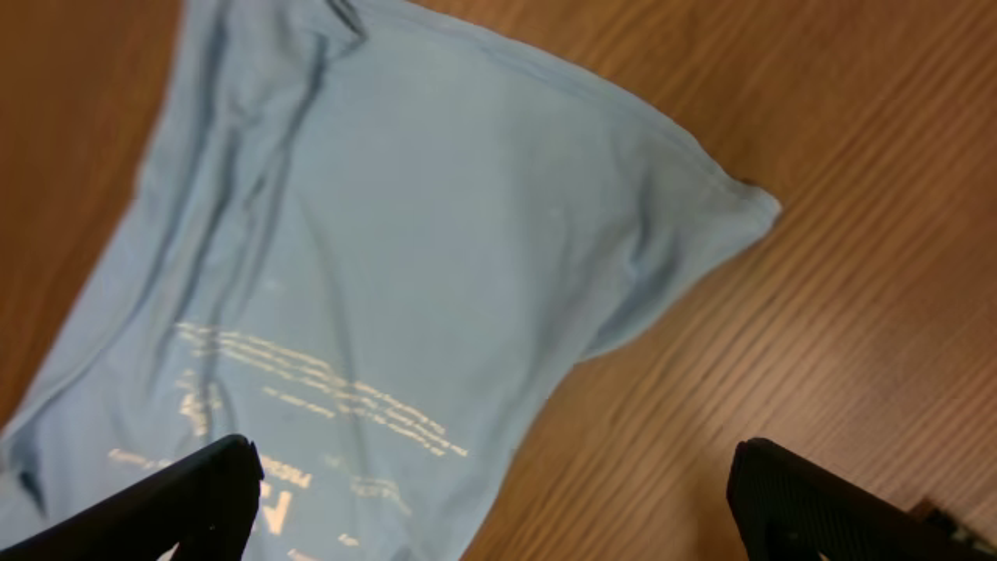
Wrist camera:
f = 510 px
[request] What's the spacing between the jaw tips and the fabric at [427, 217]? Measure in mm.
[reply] 247 mm
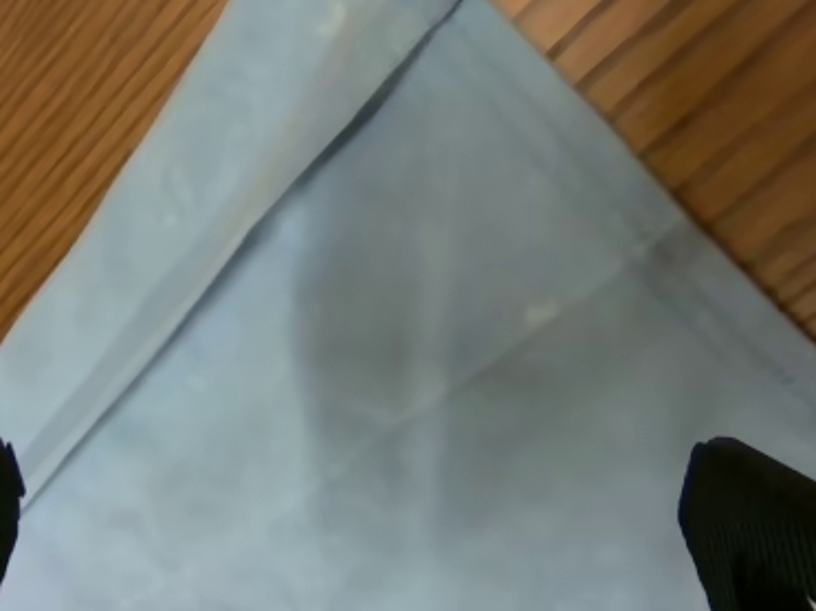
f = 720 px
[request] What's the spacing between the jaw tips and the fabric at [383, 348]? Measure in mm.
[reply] 80 mm
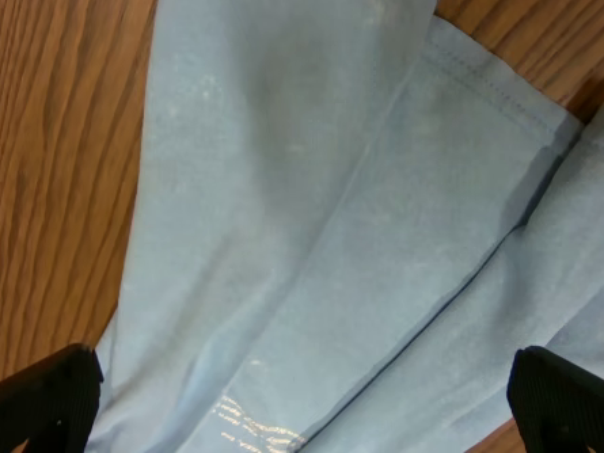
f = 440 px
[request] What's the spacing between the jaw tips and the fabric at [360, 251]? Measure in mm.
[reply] 121 mm
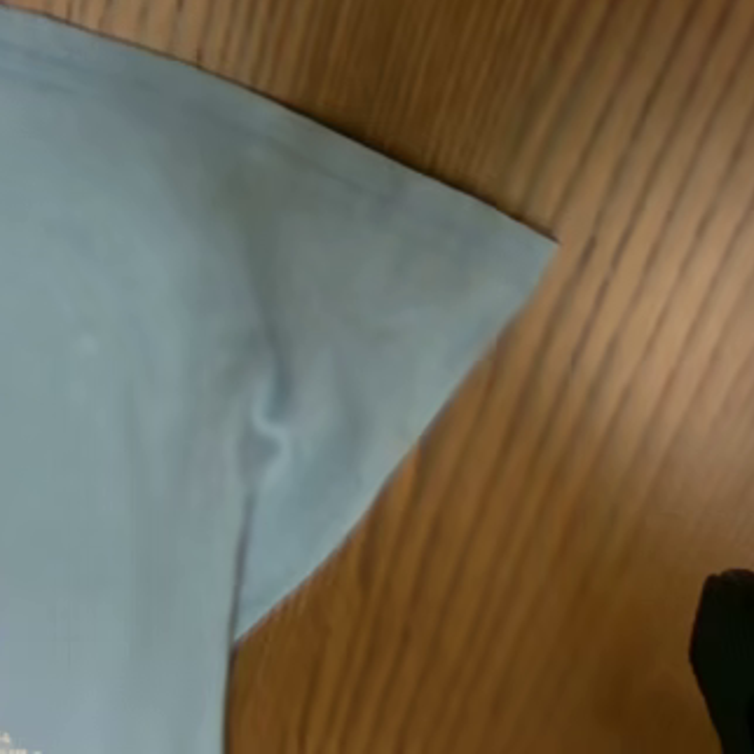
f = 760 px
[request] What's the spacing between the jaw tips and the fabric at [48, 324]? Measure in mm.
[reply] 149 mm
